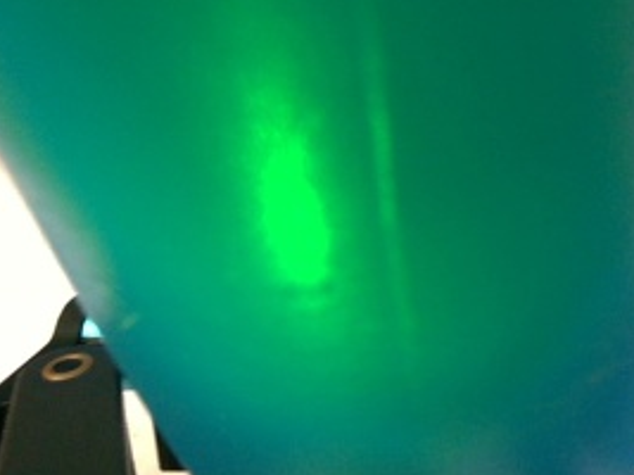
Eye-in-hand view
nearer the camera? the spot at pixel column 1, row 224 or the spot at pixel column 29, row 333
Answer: The spot at pixel column 29, row 333
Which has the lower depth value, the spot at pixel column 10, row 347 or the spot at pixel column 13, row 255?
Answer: The spot at pixel column 10, row 347
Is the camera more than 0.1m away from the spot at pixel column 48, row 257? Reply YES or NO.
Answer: YES
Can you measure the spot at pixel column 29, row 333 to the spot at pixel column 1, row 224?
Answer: 0.083m
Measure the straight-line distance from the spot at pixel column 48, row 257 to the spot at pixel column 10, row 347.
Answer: 0.047m
